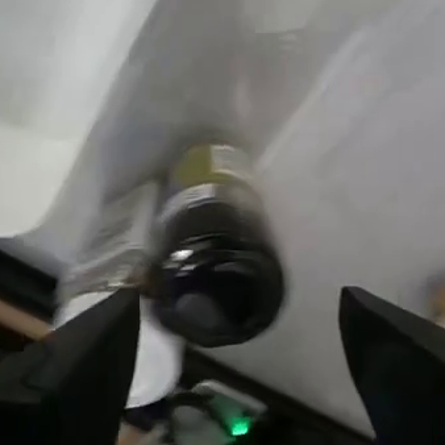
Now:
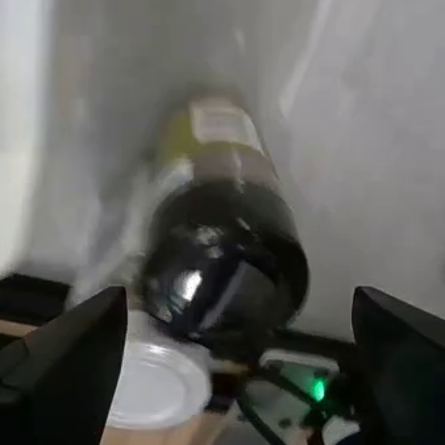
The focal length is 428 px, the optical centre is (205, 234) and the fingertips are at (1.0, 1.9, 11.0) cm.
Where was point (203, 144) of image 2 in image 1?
[218, 172]
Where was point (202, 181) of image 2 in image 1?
[217, 200]
